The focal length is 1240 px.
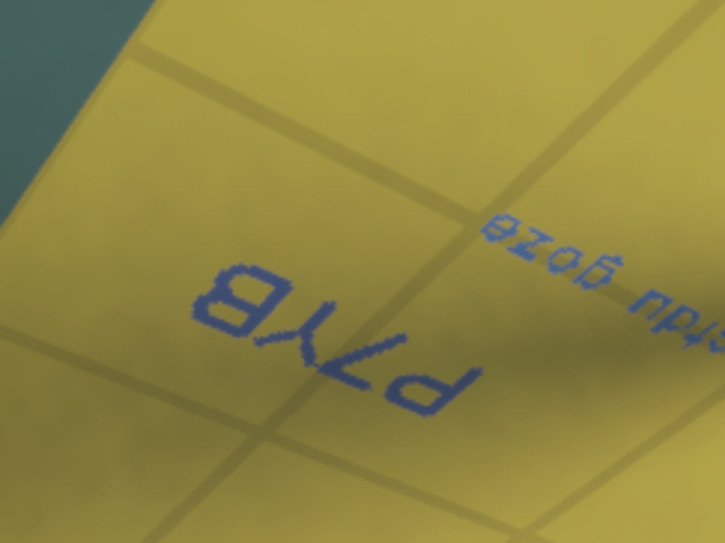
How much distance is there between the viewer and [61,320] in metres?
0.110

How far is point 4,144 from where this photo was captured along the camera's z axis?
0.095m

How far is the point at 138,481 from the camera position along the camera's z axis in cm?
12.8

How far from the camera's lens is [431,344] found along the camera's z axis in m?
0.115

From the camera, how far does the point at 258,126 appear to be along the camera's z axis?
0.095m

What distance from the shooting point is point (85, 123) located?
94 millimetres
